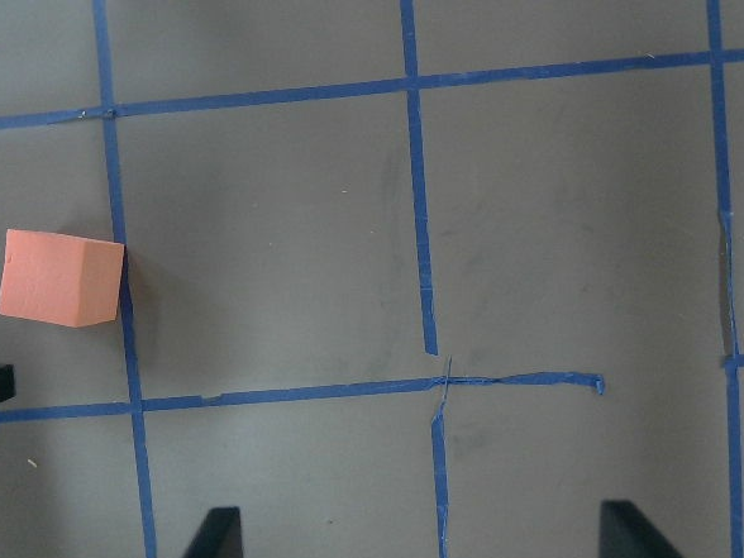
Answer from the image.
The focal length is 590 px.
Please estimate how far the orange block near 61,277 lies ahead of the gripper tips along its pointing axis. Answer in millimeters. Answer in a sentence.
It's 255 mm.
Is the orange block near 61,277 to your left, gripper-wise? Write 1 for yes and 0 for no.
1
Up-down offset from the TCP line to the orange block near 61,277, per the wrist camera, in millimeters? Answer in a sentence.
It's 51 mm up.
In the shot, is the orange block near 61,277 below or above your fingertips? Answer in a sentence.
In the shot, the orange block near 61,277 is above the fingertips.
